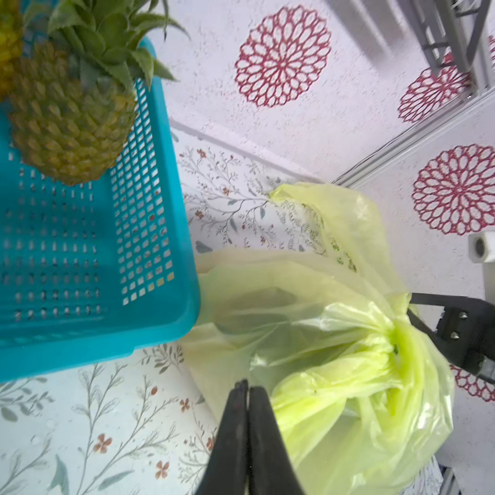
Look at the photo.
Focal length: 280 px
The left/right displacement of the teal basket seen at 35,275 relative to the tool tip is 7.8 in left.
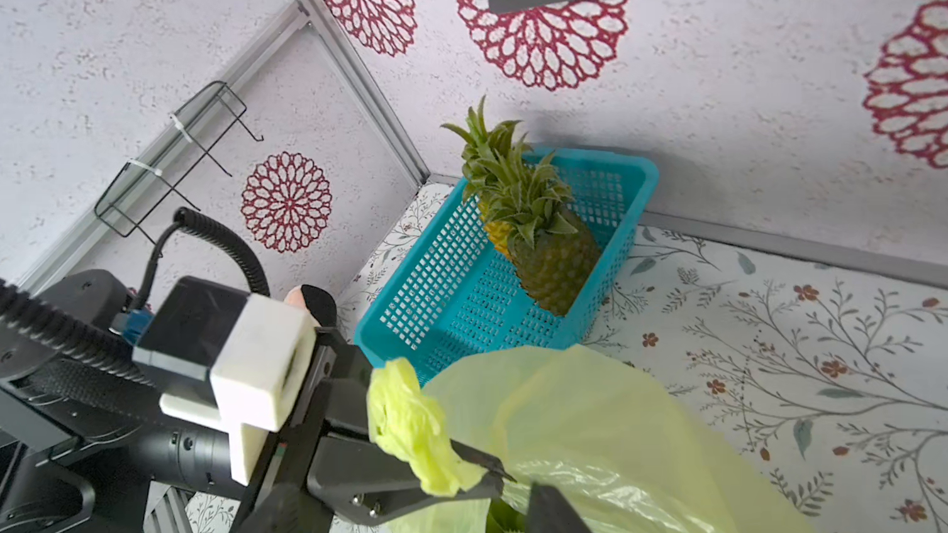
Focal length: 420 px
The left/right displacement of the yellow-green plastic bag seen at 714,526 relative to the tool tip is 5.2 in right.
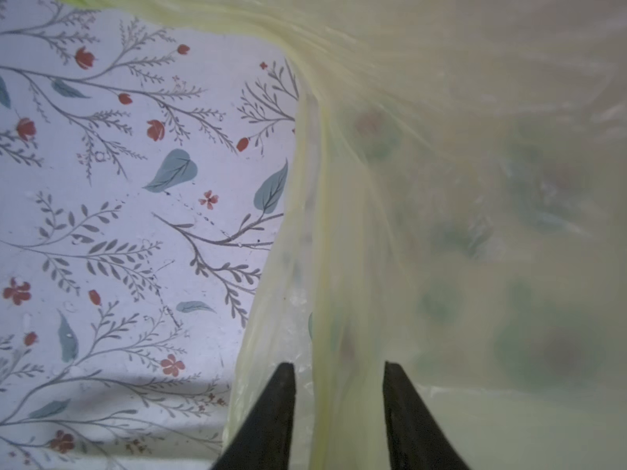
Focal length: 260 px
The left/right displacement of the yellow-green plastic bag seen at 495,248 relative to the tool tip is 3.8 in right.
